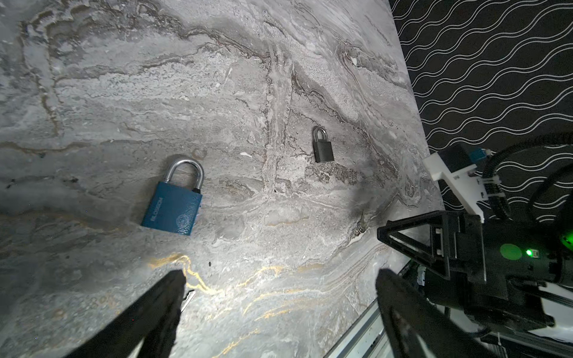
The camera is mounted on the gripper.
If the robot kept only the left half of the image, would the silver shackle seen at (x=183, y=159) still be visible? yes
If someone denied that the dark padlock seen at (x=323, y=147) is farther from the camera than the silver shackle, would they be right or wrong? wrong
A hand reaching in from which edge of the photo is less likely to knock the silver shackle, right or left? right
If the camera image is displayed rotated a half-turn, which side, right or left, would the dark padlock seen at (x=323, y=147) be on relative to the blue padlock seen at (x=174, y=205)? left
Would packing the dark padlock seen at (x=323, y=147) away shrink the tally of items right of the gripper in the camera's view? yes
